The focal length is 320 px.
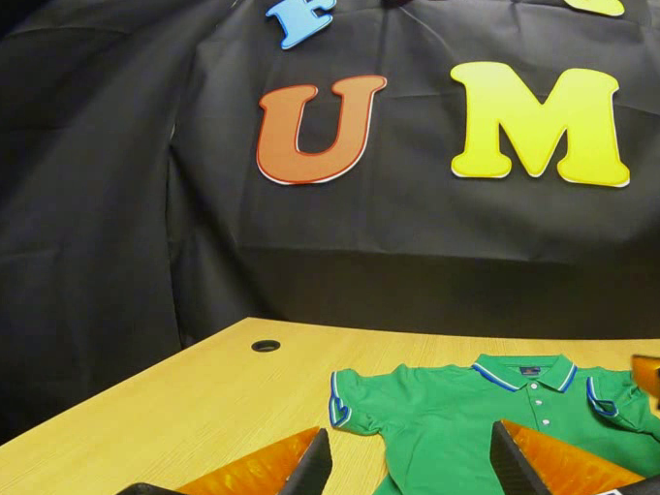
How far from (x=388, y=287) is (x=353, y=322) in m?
0.110

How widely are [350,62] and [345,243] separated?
0.454m

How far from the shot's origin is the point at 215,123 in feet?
2.193

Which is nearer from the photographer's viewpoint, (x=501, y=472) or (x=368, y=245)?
(x=501, y=472)

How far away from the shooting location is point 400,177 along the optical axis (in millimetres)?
526

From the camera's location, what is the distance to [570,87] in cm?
36.7

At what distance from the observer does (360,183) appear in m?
0.559

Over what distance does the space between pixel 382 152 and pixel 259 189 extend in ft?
0.896

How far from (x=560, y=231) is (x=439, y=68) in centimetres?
42.0

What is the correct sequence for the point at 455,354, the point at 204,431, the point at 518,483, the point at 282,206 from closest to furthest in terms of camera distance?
the point at 518,483
the point at 204,431
the point at 455,354
the point at 282,206

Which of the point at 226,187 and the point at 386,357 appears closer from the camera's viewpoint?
the point at 386,357

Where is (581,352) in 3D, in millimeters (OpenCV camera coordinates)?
(403, 192, 357)

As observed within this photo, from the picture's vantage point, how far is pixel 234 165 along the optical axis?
0.670 meters

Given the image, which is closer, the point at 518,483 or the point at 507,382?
the point at 518,483

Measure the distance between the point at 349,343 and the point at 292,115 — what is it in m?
0.541

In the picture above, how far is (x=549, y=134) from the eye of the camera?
0.398 m

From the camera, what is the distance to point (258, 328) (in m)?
0.627

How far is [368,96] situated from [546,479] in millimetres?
661

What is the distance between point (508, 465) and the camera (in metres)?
0.078

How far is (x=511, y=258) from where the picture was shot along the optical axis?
44.4cm

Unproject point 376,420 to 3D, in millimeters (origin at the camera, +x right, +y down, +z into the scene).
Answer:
(38, 211, 285)

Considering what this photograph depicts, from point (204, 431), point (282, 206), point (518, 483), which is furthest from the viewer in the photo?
point (282, 206)

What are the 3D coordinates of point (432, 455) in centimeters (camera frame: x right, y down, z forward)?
(8.1, 22.0, 21.7)
